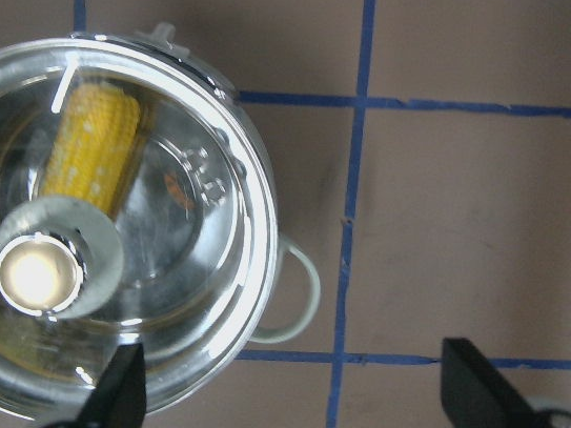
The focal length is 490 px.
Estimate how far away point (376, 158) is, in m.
0.426
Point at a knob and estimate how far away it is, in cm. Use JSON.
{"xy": [35, 274], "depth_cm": 23.2}
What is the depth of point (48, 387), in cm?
31.0
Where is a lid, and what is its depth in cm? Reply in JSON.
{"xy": [189, 239], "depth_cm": 38.9}
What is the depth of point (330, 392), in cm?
45.6
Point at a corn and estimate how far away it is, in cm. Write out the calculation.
Location: (88, 148)
Edges: (58, 133), (133, 156)
Span in pixels = √((133 - 58)² + (156 - 133)²) = 78 px
Real span ≈ 5.2 cm
Depth = focal length · real span / span in pixels = 490 · 5.2 / 78 = 32.7 cm
